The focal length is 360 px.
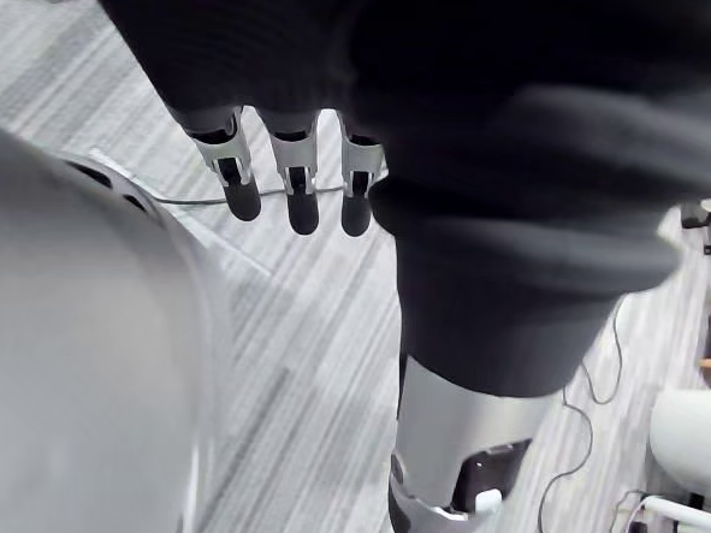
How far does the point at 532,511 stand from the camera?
0.976m

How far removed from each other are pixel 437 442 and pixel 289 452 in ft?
2.031

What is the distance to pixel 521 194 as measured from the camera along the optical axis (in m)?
0.072

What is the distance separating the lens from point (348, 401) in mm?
723

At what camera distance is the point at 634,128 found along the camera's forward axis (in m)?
0.062

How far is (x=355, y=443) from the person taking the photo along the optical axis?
726mm

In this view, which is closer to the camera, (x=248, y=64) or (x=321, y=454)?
(x=248, y=64)

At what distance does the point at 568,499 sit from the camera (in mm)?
1052

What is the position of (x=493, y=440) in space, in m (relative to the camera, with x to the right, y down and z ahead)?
(0.046, 0.058, 0.118)

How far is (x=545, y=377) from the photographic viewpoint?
102 millimetres

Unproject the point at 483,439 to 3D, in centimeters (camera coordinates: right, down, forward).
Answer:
(4.3, 5.8, 11.8)

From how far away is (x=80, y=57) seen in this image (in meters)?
0.545

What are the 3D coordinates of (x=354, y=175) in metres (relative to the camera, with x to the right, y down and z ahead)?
(0.000, -0.035, 0.140)

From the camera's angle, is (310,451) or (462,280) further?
(310,451)

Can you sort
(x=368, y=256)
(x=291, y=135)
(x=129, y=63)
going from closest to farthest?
(x=291, y=135)
(x=129, y=63)
(x=368, y=256)

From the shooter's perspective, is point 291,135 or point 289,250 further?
point 289,250

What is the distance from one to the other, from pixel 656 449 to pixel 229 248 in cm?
173.2

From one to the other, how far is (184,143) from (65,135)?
0.151 meters

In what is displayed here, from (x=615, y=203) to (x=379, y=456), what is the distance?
0.785 m

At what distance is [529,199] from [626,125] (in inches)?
0.75

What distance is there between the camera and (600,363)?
1.164 metres

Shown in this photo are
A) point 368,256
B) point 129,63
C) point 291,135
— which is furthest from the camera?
point 368,256

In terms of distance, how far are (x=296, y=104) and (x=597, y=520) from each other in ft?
5.187
